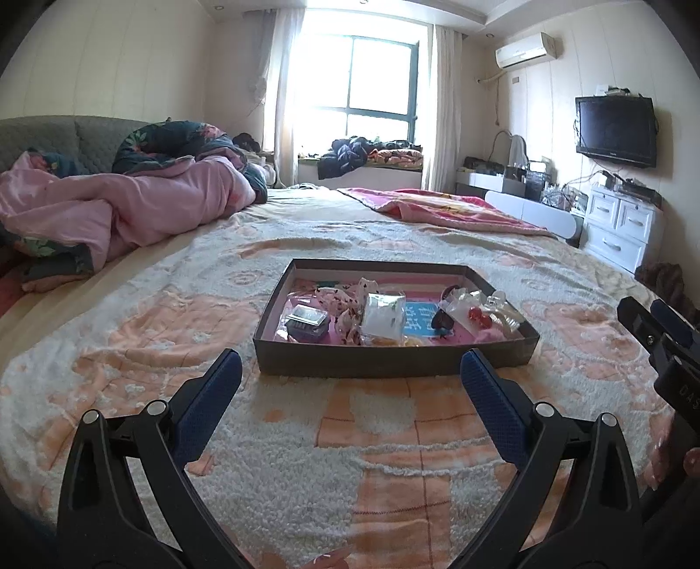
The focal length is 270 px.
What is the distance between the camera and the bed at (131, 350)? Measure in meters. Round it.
0.22
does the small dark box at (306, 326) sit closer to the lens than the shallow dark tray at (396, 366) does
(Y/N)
N
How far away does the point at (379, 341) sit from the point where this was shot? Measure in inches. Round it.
10
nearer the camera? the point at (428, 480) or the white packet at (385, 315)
point at (428, 480)
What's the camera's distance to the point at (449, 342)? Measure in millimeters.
293
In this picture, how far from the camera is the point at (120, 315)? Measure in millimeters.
288
